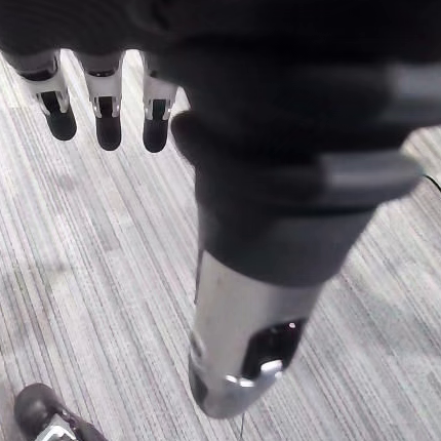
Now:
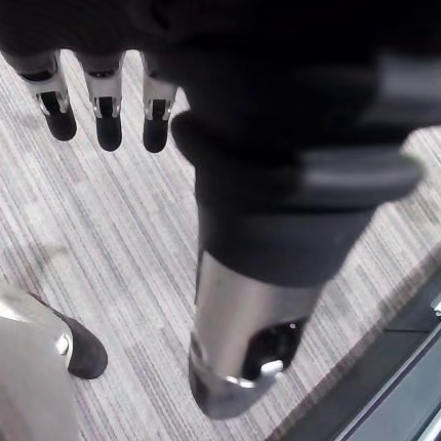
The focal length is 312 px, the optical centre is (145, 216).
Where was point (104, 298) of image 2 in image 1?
[128, 396]
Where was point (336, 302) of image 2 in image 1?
[405, 417]
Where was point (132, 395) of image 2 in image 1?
out of view
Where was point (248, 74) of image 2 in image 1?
on the gripper
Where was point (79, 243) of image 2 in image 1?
[104, 323]
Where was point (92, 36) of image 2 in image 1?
on the gripper
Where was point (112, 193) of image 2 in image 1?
[145, 265]
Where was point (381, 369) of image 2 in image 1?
out of view
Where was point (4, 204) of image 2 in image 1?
[27, 271]
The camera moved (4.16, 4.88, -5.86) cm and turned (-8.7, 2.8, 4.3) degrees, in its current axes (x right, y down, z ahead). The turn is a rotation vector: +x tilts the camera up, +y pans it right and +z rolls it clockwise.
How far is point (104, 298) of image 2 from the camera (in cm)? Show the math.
Match in image 1: (128, 396)
Lens distortion: small
Corrected for the turn = (128, 396) rotated by (8.7, -2.8, -4.3) degrees = (125, 339)
Parallax in y = 339 - 298 = 41 px
Pixels from centre = 339 - 216 = 123 px
Depth = (focal length · move down - pixels from centre · move ahead) / parallax = (312 · 4.88 - 123 · (-5.86)) / 41 = (1522.56 - (-720.78)) / 41 = 2243.34 / 41 = 54.7 cm
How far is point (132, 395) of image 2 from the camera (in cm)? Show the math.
Match in image 1: out of view, so can't triangulate
Depth ≈ 51.4 cm
